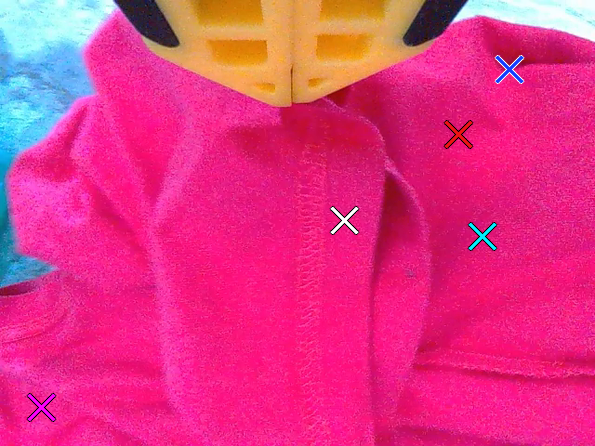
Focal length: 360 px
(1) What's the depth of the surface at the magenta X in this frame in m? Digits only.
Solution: 0.197
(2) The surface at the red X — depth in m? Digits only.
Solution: 0.120
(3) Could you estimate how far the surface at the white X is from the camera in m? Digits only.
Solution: 0.111
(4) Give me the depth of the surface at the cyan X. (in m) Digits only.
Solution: 0.120
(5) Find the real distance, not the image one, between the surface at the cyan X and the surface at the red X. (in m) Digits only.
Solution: 0.035
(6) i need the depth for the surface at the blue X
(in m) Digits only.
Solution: 0.124
